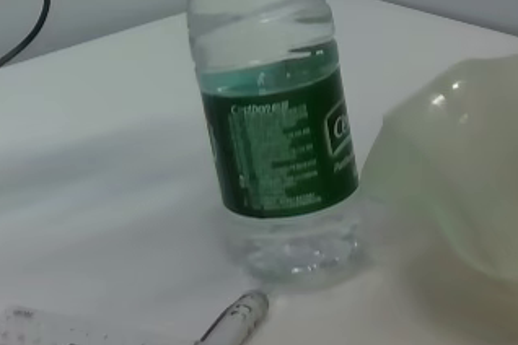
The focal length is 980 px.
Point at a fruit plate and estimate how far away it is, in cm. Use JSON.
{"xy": [456, 163], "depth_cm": 43.1}
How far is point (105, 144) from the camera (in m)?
0.606
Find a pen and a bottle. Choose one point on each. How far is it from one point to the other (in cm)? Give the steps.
Pen: at (225, 336), depth: about 38.0 cm
Bottle: at (261, 30), depth: about 39.5 cm
Offset in the image plane: about 11.9 cm
Depth offset = 39.5 - 38.0 = 1.5 cm
Straight-line distance = sqrt(offset in the image plane^2 + depth offset^2) = sqrt(11.9^2 + 1.5^2) = 12.0 cm
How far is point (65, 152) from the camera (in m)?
0.607
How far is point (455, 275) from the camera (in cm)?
40.5
